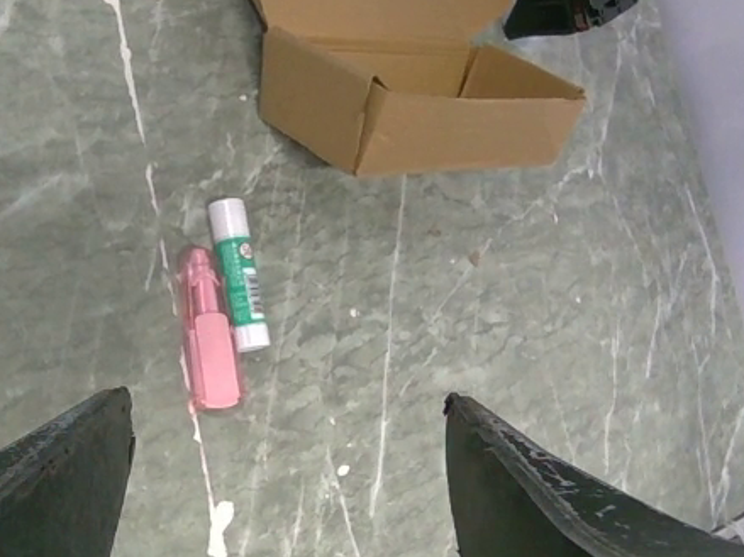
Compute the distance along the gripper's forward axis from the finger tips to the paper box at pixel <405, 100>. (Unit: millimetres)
I'd say 230 mm.
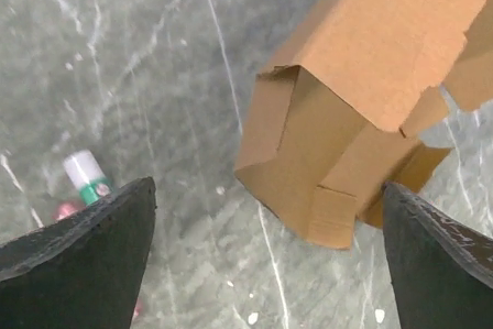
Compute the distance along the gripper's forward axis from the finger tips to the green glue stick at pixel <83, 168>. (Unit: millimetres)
I'd say 95 mm.
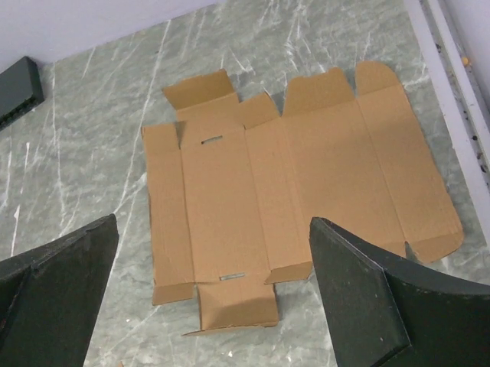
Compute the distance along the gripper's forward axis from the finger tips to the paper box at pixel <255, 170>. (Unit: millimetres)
I'd say 191 mm.
